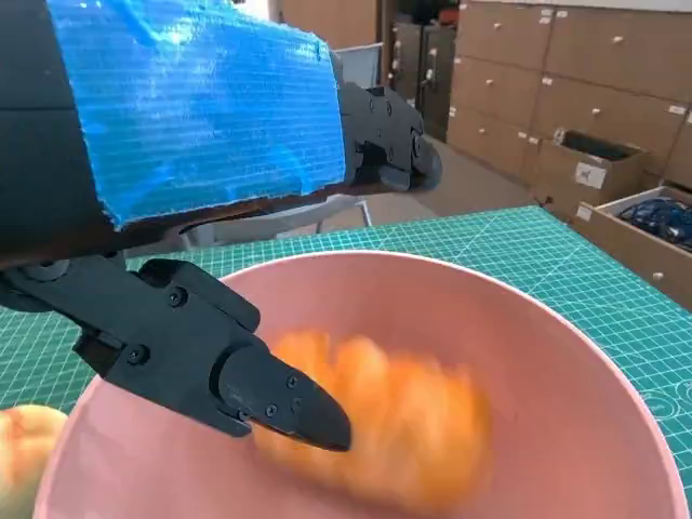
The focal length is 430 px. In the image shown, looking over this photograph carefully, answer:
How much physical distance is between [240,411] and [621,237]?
155.2cm

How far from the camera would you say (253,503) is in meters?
0.189

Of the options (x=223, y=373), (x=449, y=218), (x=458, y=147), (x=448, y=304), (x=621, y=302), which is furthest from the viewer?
(x=458, y=147)

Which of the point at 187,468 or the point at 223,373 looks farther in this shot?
the point at 187,468

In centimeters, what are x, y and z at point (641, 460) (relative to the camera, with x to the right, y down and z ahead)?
(10.1, 6.7, 14.3)

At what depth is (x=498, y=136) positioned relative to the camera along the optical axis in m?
2.166

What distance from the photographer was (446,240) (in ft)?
1.406

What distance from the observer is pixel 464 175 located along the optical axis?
219.9 cm

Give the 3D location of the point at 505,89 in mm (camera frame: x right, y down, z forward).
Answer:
(786, -847, 2060)

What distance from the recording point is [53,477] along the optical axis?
0.118 metres

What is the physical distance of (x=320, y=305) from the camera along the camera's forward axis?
228 mm

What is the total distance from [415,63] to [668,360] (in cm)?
278.6

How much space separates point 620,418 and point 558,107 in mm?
1986

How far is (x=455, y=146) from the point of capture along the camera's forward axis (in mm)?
2492

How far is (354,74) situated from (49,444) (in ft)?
2.658

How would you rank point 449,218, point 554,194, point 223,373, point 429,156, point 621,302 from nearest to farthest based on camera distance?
point 223,373 < point 429,156 < point 621,302 < point 449,218 < point 554,194

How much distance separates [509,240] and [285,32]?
15.44 inches

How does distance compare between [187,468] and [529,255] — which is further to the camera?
[529,255]

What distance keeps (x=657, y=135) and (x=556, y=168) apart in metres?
0.333

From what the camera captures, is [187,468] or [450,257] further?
[450,257]

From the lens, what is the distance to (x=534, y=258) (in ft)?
1.300

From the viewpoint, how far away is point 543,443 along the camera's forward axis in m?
0.184

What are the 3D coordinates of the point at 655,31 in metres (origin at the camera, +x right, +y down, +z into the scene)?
(1.059, -0.785, 1.432)
